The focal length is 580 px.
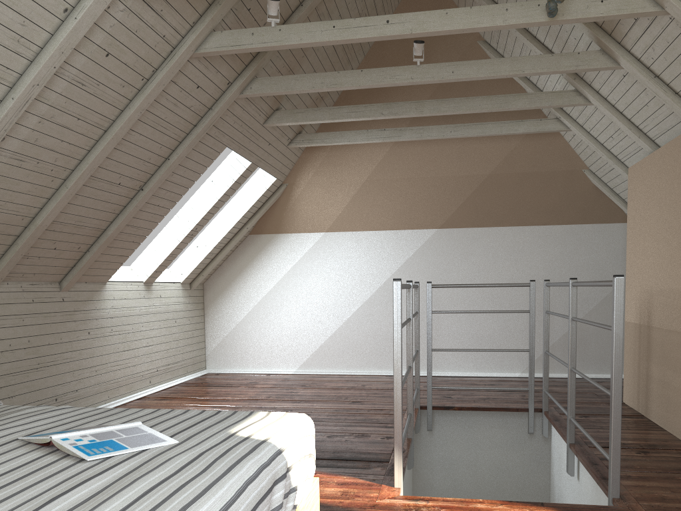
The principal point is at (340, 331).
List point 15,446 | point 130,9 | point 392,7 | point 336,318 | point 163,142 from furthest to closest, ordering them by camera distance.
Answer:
1. point 336,318
2. point 392,7
3. point 163,142
4. point 130,9
5. point 15,446

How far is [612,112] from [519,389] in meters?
1.75

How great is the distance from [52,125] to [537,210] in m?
3.75

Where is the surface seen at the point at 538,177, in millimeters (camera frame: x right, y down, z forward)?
(1585, -1235, 4685)

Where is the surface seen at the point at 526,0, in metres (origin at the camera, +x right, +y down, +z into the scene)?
(1.02, -1.81, 3.19)

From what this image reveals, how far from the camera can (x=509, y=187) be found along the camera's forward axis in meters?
4.78

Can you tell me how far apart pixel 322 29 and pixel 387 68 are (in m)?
0.64

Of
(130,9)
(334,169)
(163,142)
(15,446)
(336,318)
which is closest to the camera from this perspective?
(15,446)

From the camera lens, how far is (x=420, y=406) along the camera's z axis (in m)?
3.89

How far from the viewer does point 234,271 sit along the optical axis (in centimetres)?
548

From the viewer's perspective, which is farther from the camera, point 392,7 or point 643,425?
point 392,7

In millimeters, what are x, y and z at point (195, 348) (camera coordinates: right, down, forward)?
(-1330, 159, 5351)

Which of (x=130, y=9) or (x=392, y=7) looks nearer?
(x=130, y=9)

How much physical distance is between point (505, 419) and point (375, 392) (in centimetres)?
96

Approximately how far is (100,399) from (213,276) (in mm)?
1944

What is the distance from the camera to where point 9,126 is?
2202 millimetres

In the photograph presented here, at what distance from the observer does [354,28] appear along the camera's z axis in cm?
255

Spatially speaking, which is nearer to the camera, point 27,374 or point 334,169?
point 27,374

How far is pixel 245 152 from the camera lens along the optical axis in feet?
13.1

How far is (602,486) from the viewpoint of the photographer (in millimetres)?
2316

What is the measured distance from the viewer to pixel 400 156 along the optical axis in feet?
15.5

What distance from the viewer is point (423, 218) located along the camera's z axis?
507 cm

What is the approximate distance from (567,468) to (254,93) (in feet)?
8.55
